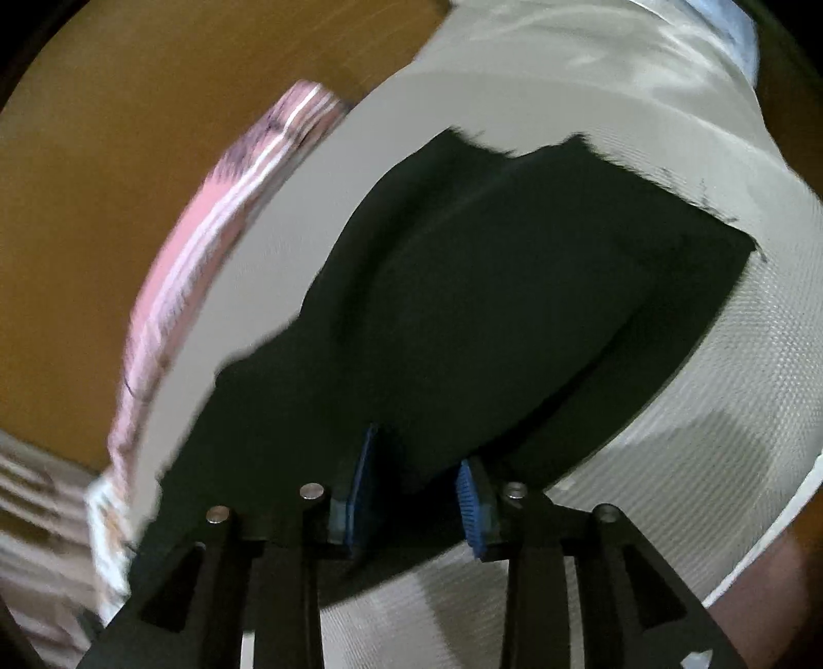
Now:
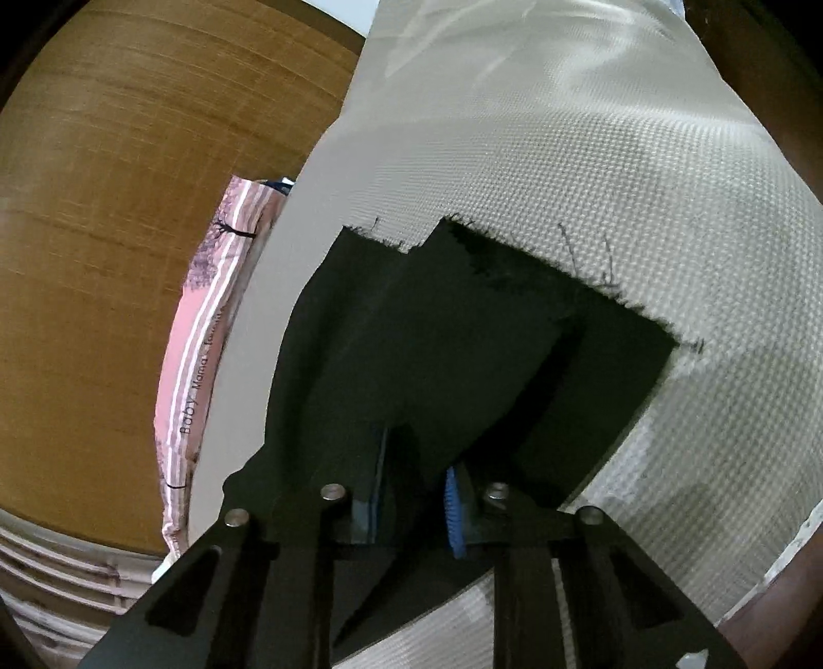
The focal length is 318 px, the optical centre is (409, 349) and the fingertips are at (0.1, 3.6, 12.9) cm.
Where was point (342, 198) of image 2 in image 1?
[419, 119]
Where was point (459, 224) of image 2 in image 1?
[583, 142]
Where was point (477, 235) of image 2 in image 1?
[596, 156]
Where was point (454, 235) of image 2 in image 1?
[576, 151]
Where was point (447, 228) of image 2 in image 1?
[572, 143]
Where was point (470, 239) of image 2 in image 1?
[590, 158]
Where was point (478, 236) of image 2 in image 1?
[596, 157]
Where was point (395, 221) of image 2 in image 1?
[499, 137]
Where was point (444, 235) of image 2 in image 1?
[565, 149]
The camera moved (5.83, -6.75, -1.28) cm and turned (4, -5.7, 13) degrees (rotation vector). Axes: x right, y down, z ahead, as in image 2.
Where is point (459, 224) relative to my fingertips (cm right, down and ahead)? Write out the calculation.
Match in image 1: (583, 142)
Lens distortion: too large to triangulate
Estimated depth: about 15.5 cm
Right of the camera: about 2.6 cm
Down from the camera: about -6.5 cm
Offset = (right, down, depth) - fingertips = (2.6, -6.5, 15.5) - (0.1, 3.6, 12.9) = (2.5, -10.1, 2.6) cm
Between the fingers? no
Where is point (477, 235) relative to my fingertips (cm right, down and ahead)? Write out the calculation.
Match in image 1: (596, 156)
Lens distortion: too large to triangulate
Estimated depth: about 14.4 cm
Right of the camera: about 3.3 cm
Down from the camera: about -5.5 cm
Offset = (right, down, depth) - fingertips = (3.3, -5.5, 14.4) - (0.1, 3.6, 12.9) = (3.2, -9.1, 1.5) cm
Between the fingers? no
